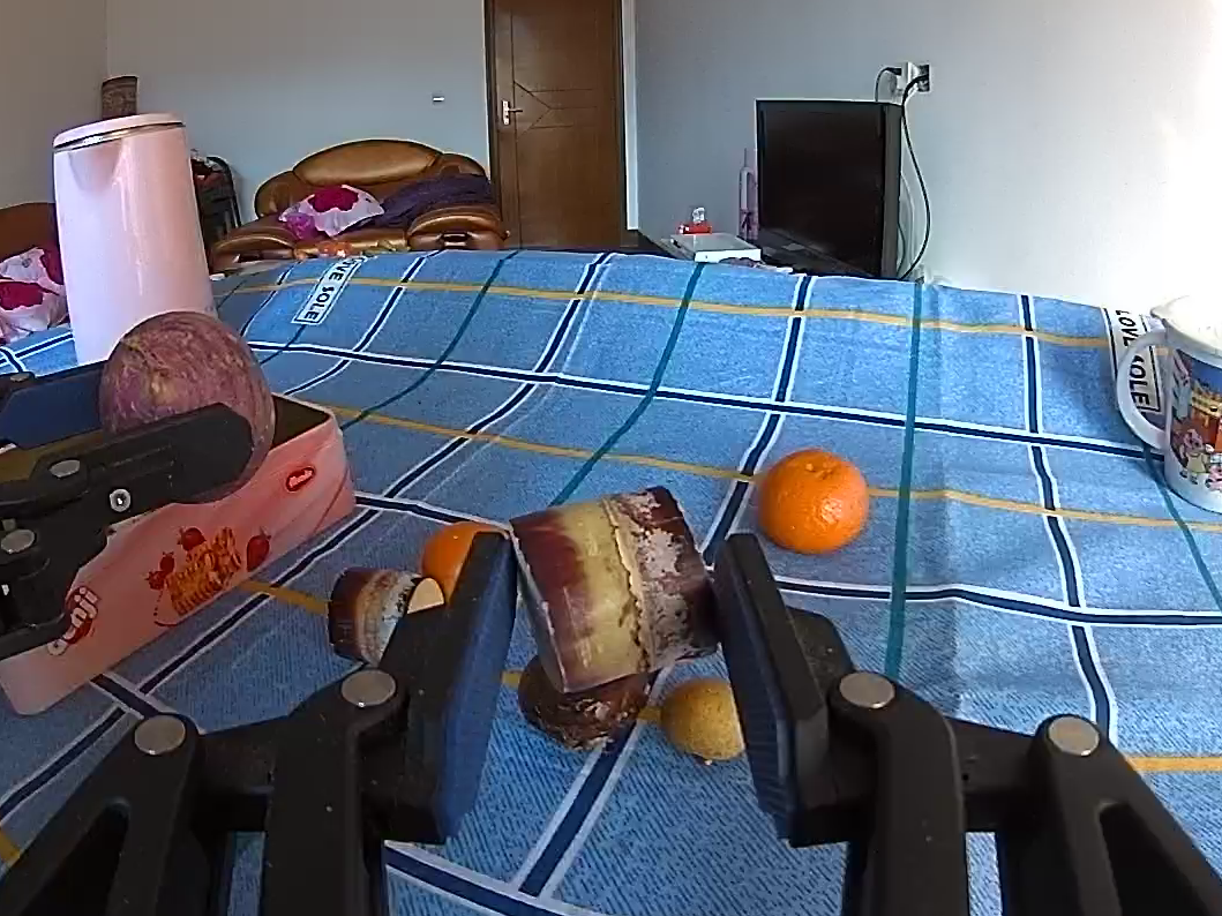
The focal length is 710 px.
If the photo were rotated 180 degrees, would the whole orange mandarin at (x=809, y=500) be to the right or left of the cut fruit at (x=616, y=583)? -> left
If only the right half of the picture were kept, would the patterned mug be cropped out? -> no
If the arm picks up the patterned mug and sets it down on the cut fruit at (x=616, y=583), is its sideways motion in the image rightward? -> no
